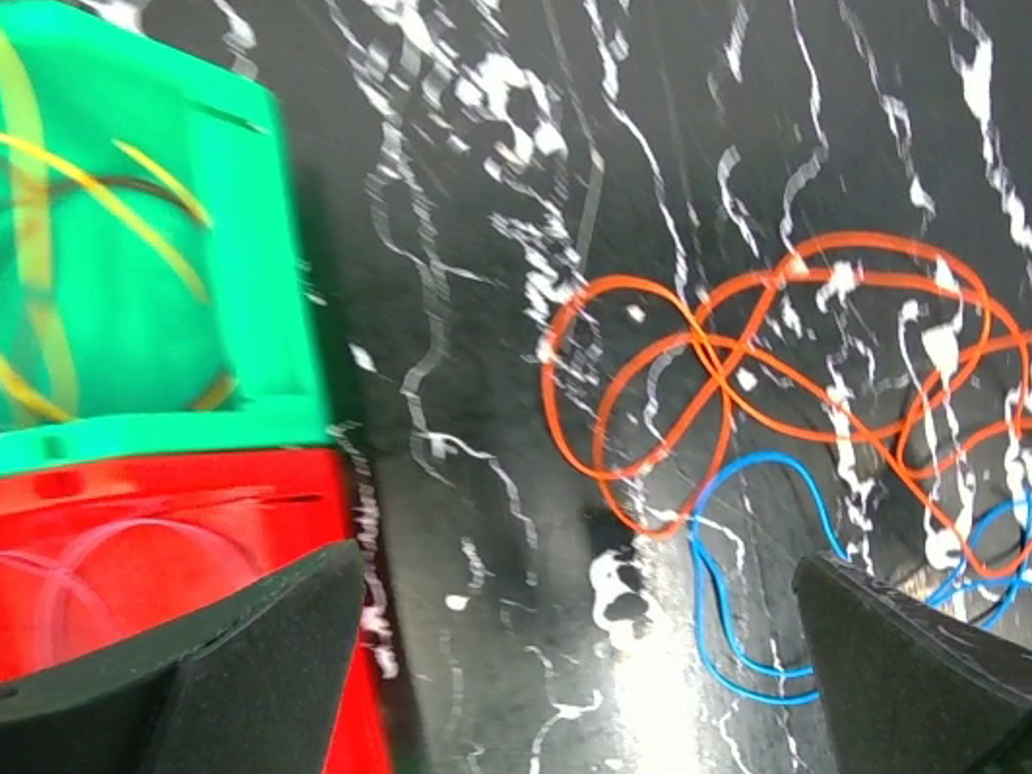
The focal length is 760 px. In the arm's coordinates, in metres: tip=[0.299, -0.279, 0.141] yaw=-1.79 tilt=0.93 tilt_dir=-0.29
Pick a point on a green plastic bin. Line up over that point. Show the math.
Green plastic bin: pixel (150, 346)
Spot straight below the gripper: (551, 542)
Error right in the image ≈ -0.144 m
Error up in the image ≈ 0.068 m
Image right, in the arm's axes = (cos(yaw), sin(yaw)) = (cos(-1.79), sin(-1.79)) = (-0.217, -0.976)
Image up, in the arm's axes = (-sin(yaw), cos(yaw)) = (0.976, -0.217)
Move = error right × image right + error up × image up = -0.144 × (-0.217, -0.976) + 0.068 × (0.976, -0.217) = (0.098, 0.126) m
New position = tip + move = (0.299, -0.279) + (0.098, 0.126) = (0.397, -0.153) m
Distance to move = √(0.098² + 0.126²) = 0.160 m
Lined up already (within 0.02 m)? 0.160 ≥ 0.02, so no
